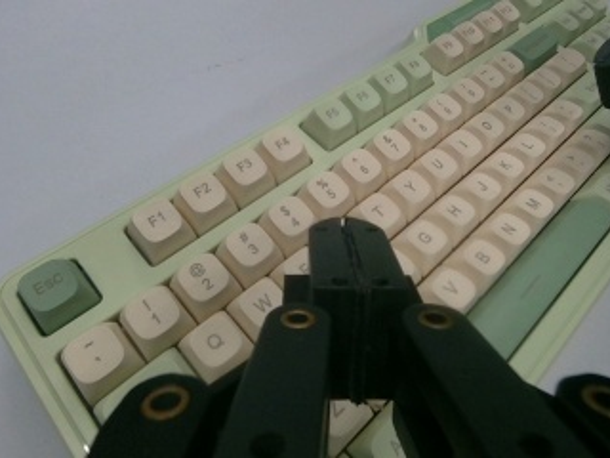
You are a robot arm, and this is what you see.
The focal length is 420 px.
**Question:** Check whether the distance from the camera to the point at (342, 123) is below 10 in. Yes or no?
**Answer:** Yes

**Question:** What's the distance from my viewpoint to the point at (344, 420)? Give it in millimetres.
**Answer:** Around 116 mm.

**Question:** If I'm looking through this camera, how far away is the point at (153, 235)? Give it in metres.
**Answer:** Estimated at 0.138 m.

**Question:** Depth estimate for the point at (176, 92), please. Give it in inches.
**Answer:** I'd say 9.4 in.

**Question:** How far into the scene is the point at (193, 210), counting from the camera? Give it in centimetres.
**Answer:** Somewhere near 14.5 cm.

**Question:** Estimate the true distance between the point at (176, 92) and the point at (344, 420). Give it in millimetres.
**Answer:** I get 199 mm.

